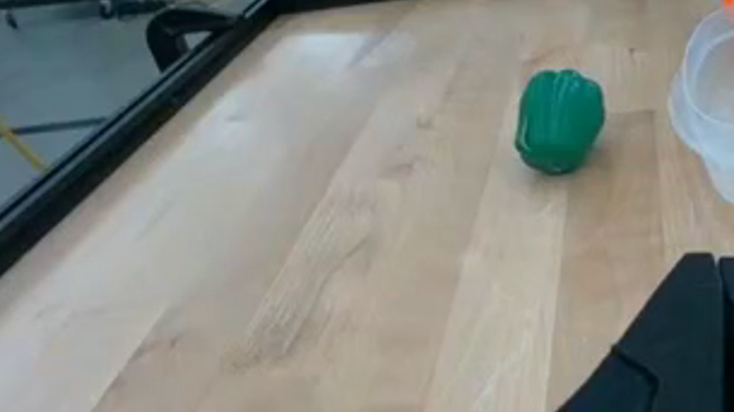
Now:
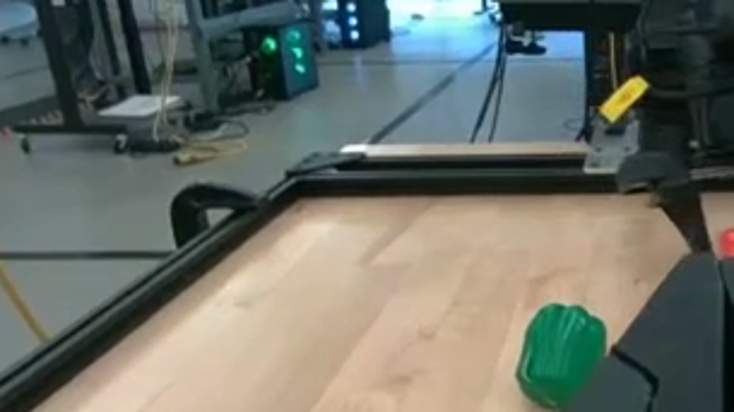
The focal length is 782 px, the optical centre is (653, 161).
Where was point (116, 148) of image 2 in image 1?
[103, 13]
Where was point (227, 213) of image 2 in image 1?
[205, 35]
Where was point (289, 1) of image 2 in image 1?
out of view
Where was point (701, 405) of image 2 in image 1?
on the gripper
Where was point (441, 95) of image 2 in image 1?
out of view
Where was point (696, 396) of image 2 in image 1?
on the gripper
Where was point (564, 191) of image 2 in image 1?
out of view
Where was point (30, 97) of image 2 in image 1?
out of view
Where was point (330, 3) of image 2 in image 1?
out of view
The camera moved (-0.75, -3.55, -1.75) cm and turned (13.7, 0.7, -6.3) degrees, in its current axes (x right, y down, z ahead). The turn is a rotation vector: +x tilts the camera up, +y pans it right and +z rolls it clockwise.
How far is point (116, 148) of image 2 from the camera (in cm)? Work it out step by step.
Same point in image 1: (103, 13)
Lens distortion: small
Without the rotation = (103, 13) rotated by (-13.7, -0.7, 6.3) degrees = (112, 142)
Shift in y = 142 − 148 = -6 px, too small to triangulate
Estimated depth ≈ 381.3 cm
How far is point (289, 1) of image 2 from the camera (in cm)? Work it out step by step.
Same point in image 1: out of view, so can't triangulate
Estimated depth ≈ 454.2 cm
